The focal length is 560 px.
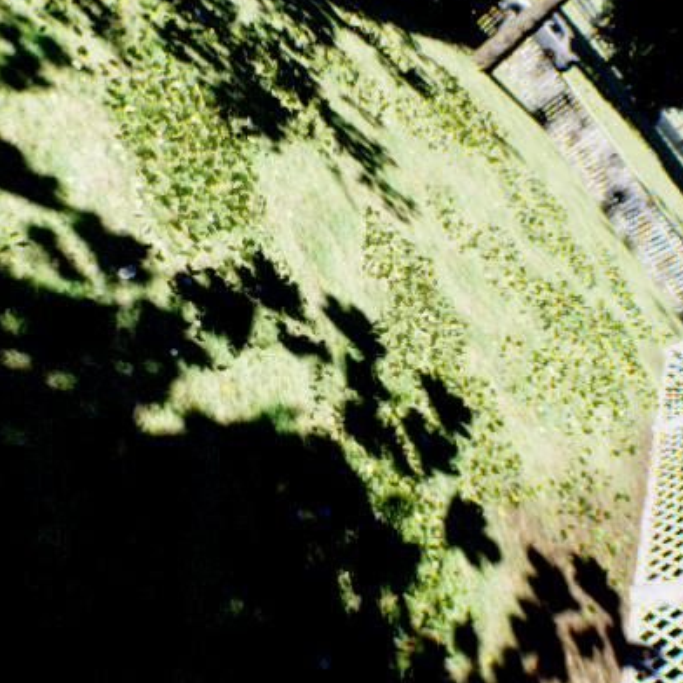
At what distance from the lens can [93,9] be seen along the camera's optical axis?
5309mm

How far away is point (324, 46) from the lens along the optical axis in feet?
30.7

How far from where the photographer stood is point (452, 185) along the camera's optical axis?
34.4 ft

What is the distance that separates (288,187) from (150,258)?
99.2 inches

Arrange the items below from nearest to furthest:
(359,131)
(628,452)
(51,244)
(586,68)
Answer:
(51,244) → (359,131) → (628,452) → (586,68)

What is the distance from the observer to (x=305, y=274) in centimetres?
588

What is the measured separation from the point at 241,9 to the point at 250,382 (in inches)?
240

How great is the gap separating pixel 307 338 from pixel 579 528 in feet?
15.0

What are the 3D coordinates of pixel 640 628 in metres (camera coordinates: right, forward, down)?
(3.43, 7.23, 3.33)

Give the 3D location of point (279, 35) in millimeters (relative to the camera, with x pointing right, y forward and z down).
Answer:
(-961, 8186, -4677)

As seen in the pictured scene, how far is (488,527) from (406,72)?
9618 mm

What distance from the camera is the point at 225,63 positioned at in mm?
6711

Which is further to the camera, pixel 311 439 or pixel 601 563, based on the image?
pixel 601 563

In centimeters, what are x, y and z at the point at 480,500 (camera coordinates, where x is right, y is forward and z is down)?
(143, 627, 168)

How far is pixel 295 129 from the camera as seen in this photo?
7161mm

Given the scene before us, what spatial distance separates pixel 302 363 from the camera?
17.0 ft

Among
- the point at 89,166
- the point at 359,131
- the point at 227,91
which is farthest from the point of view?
the point at 359,131

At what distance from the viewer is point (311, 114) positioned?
25.4 feet

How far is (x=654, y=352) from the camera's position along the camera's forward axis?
1505 cm

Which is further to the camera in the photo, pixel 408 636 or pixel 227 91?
pixel 227 91

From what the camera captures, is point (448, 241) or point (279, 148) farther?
point (448, 241)

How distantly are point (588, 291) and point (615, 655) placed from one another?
8433mm

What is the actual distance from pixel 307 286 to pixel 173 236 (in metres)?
1.61
